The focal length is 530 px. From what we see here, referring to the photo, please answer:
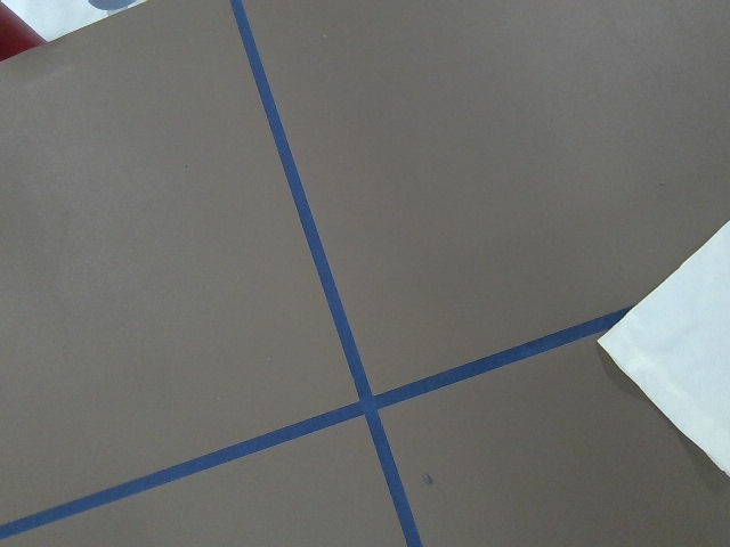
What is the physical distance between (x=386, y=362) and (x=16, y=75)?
1.391 ft

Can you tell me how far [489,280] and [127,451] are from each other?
0.992 ft

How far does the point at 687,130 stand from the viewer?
39.5cm

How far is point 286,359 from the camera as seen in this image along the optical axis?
400 mm

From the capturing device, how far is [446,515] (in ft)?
1.202

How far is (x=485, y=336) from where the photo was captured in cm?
38.6

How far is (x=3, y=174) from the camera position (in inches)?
18.20

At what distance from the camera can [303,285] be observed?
16.13 inches

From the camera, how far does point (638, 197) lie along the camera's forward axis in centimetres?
39.0

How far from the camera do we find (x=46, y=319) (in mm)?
431

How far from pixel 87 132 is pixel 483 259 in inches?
13.91

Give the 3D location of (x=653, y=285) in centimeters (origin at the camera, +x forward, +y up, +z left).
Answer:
(37.8, -0.6, -20.5)

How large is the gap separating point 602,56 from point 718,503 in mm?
332

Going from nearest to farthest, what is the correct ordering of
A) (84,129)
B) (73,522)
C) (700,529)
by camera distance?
(700,529)
(73,522)
(84,129)

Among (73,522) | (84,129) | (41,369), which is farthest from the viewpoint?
(84,129)

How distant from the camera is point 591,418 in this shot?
36.6 centimetres

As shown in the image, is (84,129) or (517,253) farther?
(84,129)

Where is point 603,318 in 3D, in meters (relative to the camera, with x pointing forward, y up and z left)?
(0.377, -0.030, -0.170)

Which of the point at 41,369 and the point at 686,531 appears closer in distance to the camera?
the point at 686,531

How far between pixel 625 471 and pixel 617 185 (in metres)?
0.203

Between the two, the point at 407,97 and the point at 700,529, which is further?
the point at 407,97

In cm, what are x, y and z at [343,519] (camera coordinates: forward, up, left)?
(37.4, -17.1, 1.5)

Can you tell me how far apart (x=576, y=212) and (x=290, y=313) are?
0.228 metres
